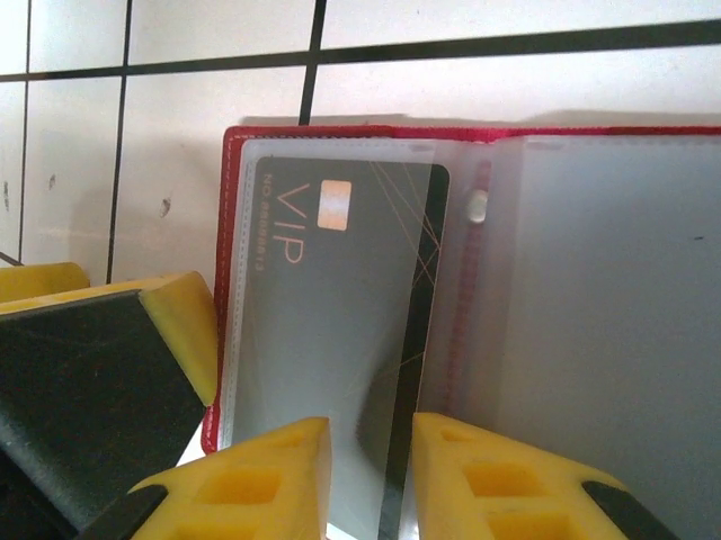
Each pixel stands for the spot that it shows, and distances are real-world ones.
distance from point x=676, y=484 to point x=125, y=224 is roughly 18.7cm
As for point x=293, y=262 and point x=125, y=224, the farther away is point x=125, y=224.
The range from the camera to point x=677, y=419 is 6.9cm.
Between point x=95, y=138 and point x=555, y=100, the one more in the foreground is point x=555, y=100.
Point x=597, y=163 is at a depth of 7.5cm.
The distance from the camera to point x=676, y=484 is 7.0cm.
